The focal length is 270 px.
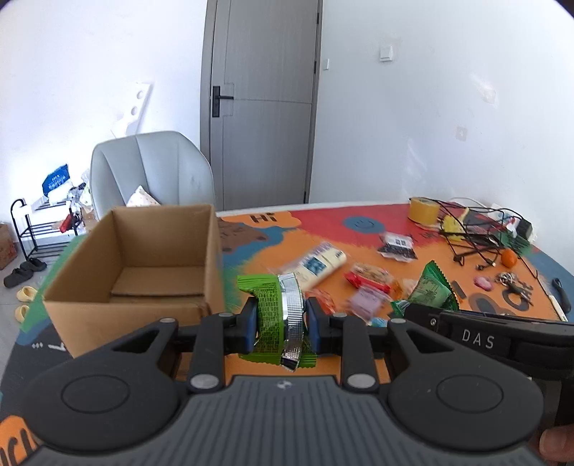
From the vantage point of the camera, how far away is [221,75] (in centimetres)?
158.0

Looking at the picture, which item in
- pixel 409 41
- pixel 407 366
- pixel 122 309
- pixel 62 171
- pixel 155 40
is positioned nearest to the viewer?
pixel 407 366

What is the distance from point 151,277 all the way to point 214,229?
13.5cm

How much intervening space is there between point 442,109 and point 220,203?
5.423 ft

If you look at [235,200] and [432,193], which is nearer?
[432,193]

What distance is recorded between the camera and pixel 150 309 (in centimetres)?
17.0

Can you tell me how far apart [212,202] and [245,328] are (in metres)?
0.926

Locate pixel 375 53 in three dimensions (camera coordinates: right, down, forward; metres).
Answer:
(0.506, -1.019, 1.130)

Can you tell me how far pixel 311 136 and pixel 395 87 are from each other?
1.002m

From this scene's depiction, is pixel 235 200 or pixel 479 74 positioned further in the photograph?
pixel 235 200

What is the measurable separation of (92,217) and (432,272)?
1824 mm

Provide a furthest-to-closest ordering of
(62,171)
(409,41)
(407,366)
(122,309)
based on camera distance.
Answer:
(62,171) > (409,41) > (122,309) > (407,366)

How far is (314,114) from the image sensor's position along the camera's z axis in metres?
1.930

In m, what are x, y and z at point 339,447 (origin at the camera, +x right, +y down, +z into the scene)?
(0.011, 0.040, 0.039)

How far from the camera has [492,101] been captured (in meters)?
0.617

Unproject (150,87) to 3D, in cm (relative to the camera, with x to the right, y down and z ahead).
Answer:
(-91.2, -104.6, 144.9)

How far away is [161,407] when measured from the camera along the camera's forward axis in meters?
0.047

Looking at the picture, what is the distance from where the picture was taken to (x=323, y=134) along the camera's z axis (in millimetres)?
1847

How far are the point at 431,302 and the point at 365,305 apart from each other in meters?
0.118

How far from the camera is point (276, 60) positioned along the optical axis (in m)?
1.640

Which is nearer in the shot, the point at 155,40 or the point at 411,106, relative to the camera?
the point at 411,106

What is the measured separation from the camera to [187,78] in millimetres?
1513

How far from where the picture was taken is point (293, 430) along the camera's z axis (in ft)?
0.144
